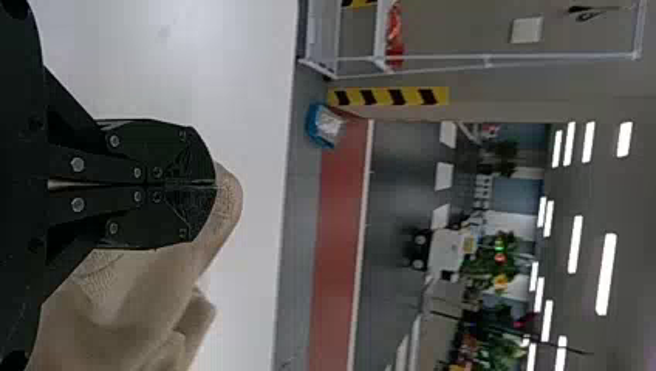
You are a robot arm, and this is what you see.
| sensor-to-pixel (369, 73) distance | 6.9 ft |
| measured distance pixel (488, 258) to pixel (245, 189) | 30.7 ft |
| pixel (653, 220)/pixel (488, 258) closer to camera | pixel (653, 220) |
| pixel (245, 189)/pixel (333, 33) closer to camera | pixel (245, 189) |
| pixel (454, 240) depth estimate | 16.1 ft |
| pixel (333, 33) to pixel (454, 240) dist | 12.3 ft |
